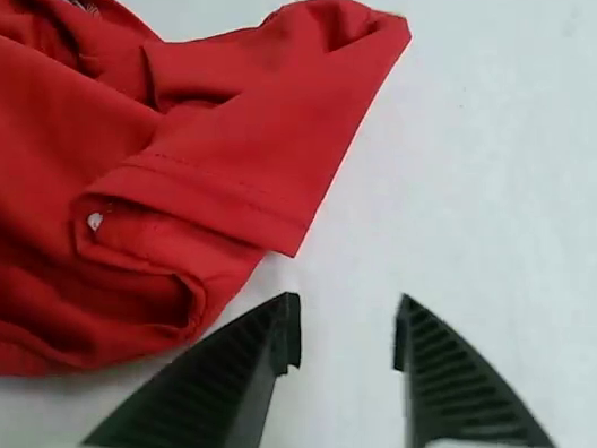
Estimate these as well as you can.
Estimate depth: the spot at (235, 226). It's about 15.1 cm away.
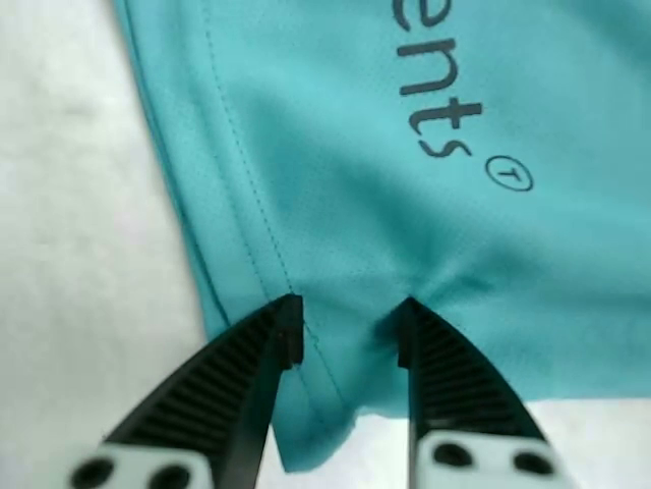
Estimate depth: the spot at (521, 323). It's about 14.2 cm away.
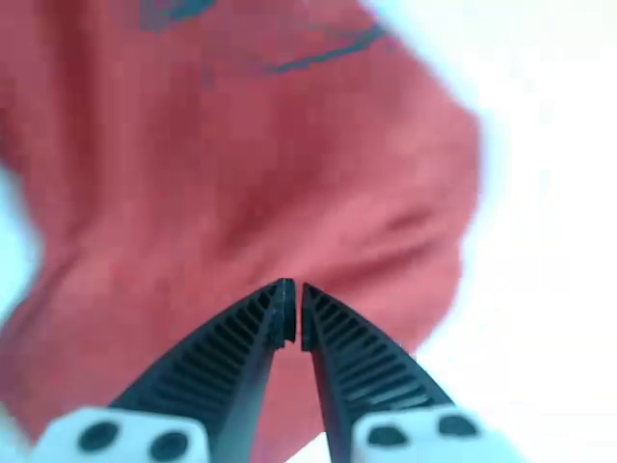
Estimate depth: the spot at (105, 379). It's about 17.5 cm away.
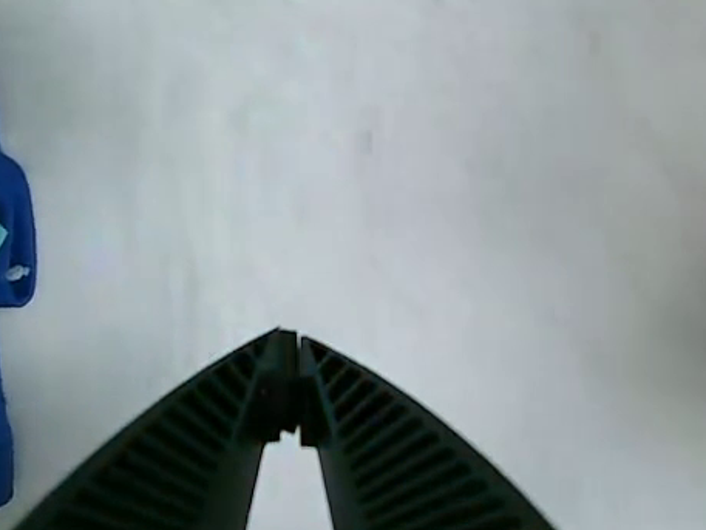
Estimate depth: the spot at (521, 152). It's about 18.6 cm away.
